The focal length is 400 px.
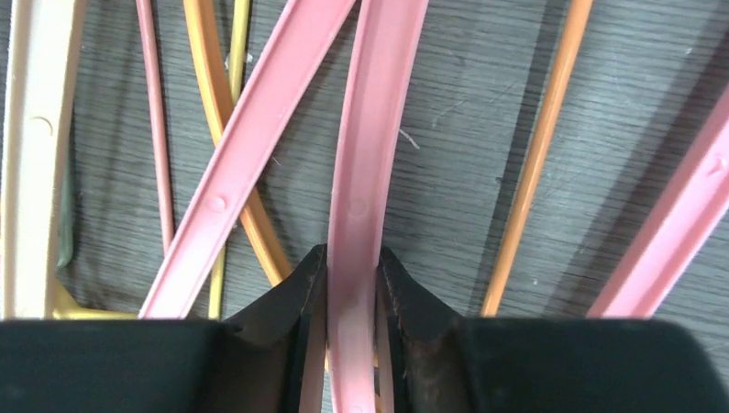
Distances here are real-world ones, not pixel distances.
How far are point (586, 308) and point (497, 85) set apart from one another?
0.287 feet

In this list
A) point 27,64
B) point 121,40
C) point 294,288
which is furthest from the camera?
point 121,40

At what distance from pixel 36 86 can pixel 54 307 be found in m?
0.09

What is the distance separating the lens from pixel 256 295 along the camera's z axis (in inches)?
6.53

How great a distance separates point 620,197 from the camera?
0.13 meters

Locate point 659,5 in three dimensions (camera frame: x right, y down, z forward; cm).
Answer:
(8.3, -5.7, 11.2)

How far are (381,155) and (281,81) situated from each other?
0.04 metres

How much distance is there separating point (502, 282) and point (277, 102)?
0.324 feet

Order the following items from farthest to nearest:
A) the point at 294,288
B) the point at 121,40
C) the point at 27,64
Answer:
the point at 121,40 → the point at 27,64 → the point at 294,288

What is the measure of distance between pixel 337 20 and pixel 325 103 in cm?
3.0

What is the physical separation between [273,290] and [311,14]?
76 mm

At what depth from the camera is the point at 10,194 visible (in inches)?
5.17

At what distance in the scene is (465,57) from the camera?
0.12 metres

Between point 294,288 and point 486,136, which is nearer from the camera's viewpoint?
point 294,288

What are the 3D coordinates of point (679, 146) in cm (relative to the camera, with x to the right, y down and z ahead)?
(9.7, -1.9, 12.3)

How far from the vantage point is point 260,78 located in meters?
0.12

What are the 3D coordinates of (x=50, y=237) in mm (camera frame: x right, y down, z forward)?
(-113, 11, 139)

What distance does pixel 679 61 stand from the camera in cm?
11.5

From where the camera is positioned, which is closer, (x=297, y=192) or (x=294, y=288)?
(x=294, y=288)

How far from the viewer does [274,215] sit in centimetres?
15.3

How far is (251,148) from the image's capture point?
4.79 inches

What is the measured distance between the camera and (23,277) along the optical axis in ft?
0.47
